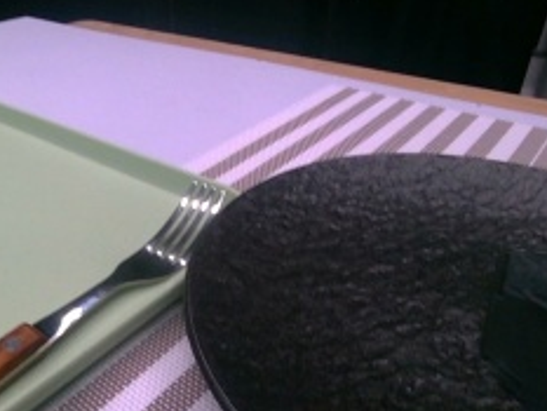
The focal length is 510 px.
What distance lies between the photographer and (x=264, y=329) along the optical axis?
17.4 cm

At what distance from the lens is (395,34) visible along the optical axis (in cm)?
179.7

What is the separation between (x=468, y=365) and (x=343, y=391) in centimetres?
4.4

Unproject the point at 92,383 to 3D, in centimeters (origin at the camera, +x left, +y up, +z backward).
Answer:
(6.2, -6.2, -16.7)

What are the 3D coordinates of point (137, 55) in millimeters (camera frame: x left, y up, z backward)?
(143, 157, -524)

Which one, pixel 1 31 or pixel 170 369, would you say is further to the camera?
pixel 1 31

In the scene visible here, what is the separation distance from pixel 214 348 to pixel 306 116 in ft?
0.846

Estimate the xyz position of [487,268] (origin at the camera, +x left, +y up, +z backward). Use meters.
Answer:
(-0.084, -0.026, -0.220)

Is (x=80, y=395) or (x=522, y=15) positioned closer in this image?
(x=80, y=395)

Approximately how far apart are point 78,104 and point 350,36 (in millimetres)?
1523

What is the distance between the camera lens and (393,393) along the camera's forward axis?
0.161 metres

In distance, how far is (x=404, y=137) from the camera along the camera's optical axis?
35.7 centimetres

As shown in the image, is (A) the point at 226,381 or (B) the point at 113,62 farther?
(B) the point at 113,62

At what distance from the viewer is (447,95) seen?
46.0cm

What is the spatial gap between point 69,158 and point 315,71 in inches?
10.20

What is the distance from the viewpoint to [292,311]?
0.612 feet

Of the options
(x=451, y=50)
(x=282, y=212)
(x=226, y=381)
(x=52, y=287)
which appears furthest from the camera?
(x=451, y=50)

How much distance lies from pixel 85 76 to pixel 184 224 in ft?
0.937

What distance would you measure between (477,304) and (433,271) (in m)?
0.022

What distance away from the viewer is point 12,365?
0.528 feet

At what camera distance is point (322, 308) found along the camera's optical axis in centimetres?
19.1

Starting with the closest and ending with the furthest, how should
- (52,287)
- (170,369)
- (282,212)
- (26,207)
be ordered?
(170,369) < (52,287) < (282,212) < (26,207)

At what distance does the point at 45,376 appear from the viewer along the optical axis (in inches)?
6.52
